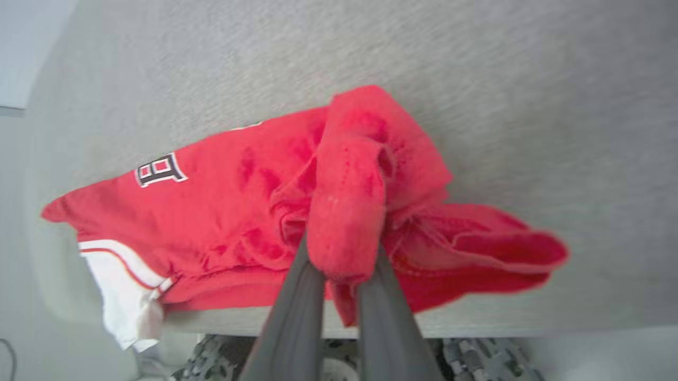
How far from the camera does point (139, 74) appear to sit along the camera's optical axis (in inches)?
9.41

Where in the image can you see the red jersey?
(222, 201)

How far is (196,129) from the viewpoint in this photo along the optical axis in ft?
0.67

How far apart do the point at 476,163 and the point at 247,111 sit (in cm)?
15.0

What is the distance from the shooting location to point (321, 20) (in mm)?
158

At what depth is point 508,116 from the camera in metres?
0.12

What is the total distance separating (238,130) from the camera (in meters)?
0.18

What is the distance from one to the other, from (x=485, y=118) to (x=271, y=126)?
0.12 m

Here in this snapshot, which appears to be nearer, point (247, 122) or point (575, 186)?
point (575, 186)

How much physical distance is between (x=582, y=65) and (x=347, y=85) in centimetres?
11.2

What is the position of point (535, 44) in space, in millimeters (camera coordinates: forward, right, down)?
(117, 92, -67)

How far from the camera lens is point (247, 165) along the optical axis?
17.7 centimetres

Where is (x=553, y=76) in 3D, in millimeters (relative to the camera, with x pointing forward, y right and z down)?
(115, 99, -51)

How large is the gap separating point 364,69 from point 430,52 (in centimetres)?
3.7

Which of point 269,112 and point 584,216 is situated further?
point 269,112

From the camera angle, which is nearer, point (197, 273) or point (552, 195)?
point (552, 195)

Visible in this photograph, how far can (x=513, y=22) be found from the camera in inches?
4.71

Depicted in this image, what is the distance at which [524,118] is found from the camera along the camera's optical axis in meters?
0.12
